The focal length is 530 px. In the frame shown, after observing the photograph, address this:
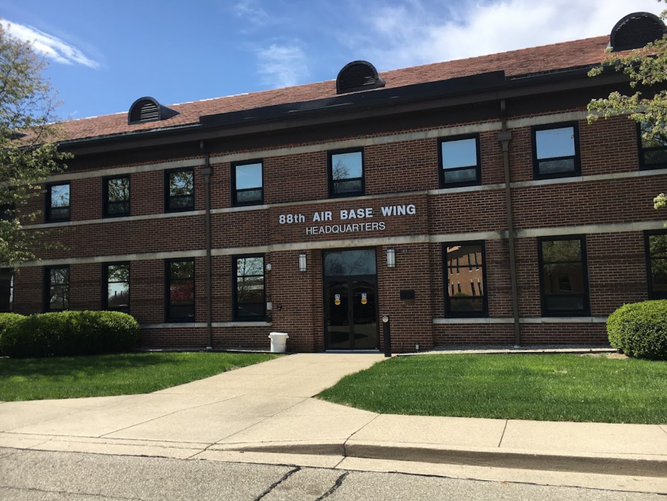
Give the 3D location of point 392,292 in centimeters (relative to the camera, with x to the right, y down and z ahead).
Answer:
(163, 114, 1452)

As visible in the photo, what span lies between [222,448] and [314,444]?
1044 mm

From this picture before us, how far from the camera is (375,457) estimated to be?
17.9 ft

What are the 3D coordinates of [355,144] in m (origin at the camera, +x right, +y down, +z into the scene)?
(0.63, -3.05, 15.33)

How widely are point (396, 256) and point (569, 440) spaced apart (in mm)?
9347

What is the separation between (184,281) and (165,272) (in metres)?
0.68

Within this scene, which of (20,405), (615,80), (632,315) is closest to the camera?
(20,405)

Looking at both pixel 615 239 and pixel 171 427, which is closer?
pixel 171 427

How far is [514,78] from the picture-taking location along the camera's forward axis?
13688 millimetres

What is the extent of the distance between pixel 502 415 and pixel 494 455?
147cm

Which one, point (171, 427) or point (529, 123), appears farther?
point (529, 123)

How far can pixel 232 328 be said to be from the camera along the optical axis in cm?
1611

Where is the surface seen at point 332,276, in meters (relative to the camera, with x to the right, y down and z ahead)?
(-0.02, 0.74, 15.35)

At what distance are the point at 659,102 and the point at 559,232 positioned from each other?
4.36 m

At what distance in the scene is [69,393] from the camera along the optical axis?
9159mm

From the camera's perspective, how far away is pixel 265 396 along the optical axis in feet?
28.5

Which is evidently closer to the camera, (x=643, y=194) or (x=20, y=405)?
(x=20, y=405)

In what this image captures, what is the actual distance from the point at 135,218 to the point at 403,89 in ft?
31.0

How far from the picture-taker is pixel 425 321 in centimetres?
1412

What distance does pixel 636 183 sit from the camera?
13.1m

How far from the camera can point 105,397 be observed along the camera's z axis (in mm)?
8900

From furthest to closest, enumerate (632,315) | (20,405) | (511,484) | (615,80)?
1. (615,80)
2. (632,315)
3. (20,405)
4. (511,484)

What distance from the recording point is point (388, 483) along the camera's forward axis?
4694 mm
